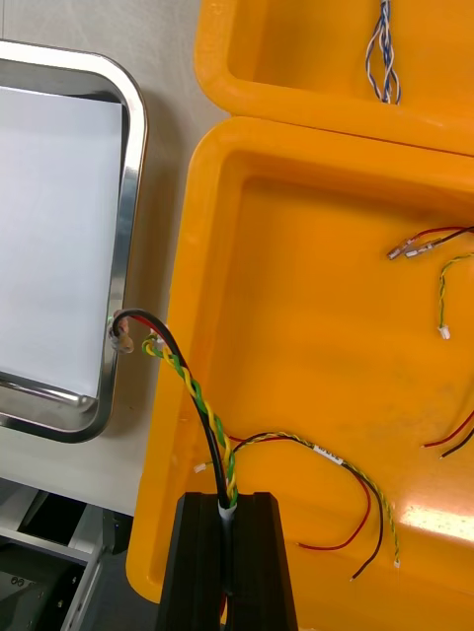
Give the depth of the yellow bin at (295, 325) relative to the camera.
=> About 26.8 cm from the camera.
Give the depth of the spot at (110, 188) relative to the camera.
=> About 26.4 cm from the camera.
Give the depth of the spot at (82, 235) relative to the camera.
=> About 27.5 cm from the camera.
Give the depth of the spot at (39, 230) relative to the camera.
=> About 27.9 cm from the camera.
